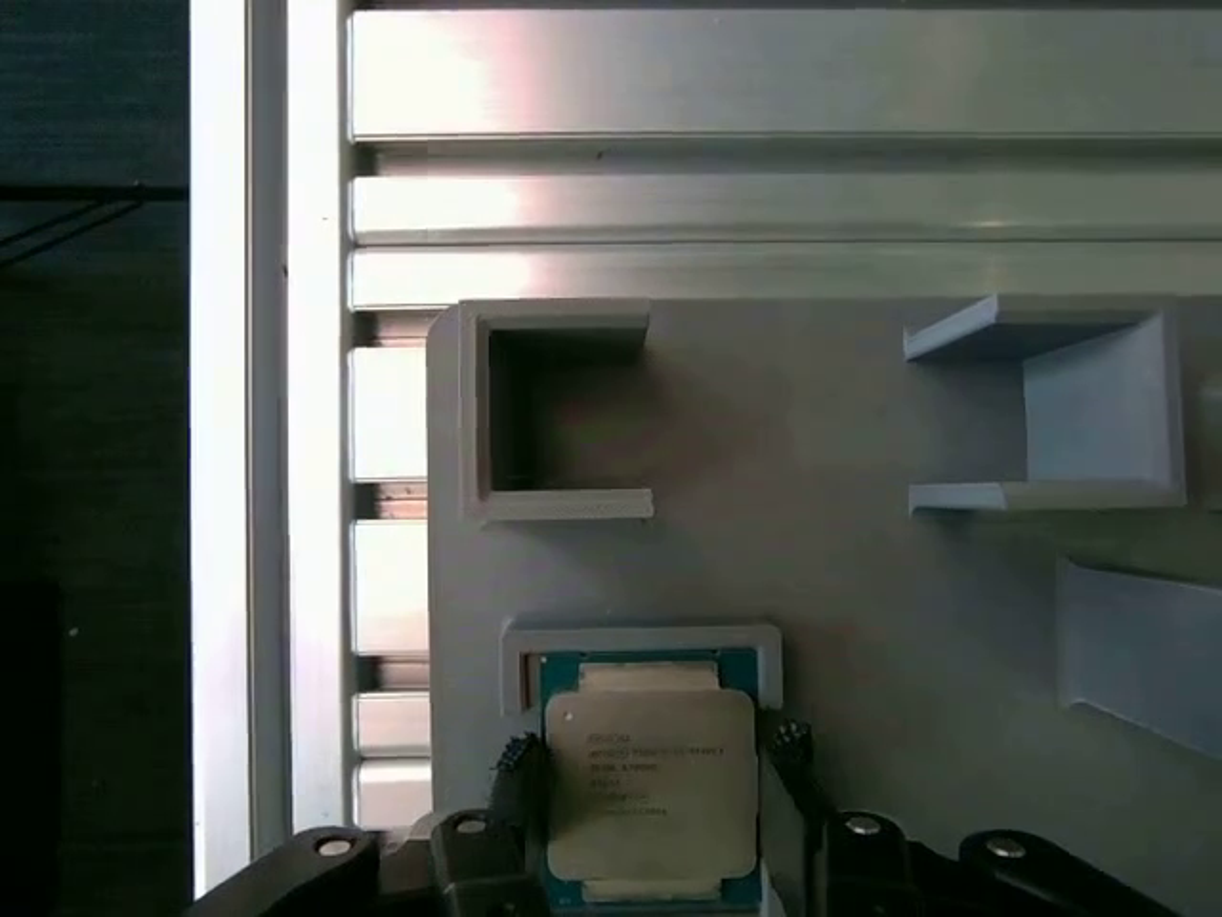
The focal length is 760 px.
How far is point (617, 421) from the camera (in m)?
0.169
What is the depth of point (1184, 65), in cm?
17.8
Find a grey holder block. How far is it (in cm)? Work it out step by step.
Pixel: (1100, 367)
Edge pixels: (1040, 308), (1047, 509)
Apparent span = sqrt((1047 - 1040)^2 + (509 - 308)^2) = 201 px
Actual span: about 3.6 cm
Depth = focal length * actual span / apparent span = 760 * 3.6 / 201 = 13.6 cm
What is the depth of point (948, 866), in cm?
10.6
